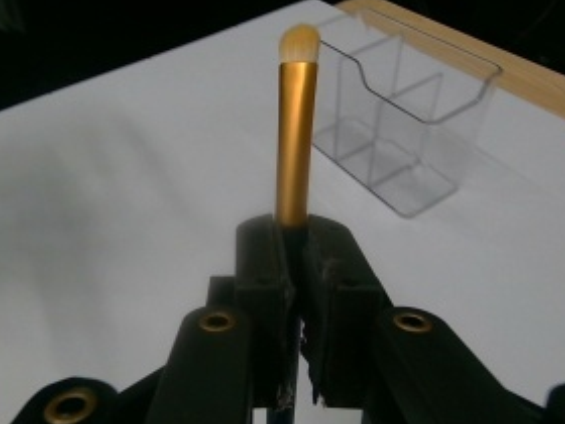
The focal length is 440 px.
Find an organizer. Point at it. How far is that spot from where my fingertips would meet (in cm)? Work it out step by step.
Where the fingertips would meet: at (280, 259), depth ≈ 11.2 cm
Organizer: at (376, 59), depth ≈ 32.7 cm
Ahead = object depth - fingertip depth = 32.7 - 11.2 = 21.5 cm
Right of the fingertips ≈ 8.9 cm
Down from the fingertips ≈ -13.7 cm
Total distance = √(ahead² + right² + down²) = √(21.5² + 8.9² + (-13.7)²) = 27.0 cm
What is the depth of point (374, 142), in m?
0.315
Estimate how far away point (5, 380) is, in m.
0.278
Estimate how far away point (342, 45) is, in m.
0.336
